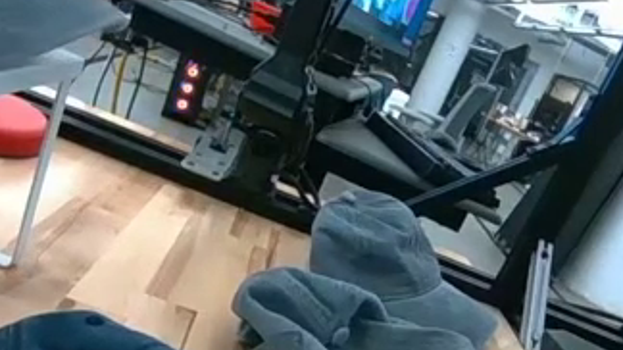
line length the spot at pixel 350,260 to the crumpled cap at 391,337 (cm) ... 12.2
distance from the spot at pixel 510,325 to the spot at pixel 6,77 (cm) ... 78.1
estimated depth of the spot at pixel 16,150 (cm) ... 66.3
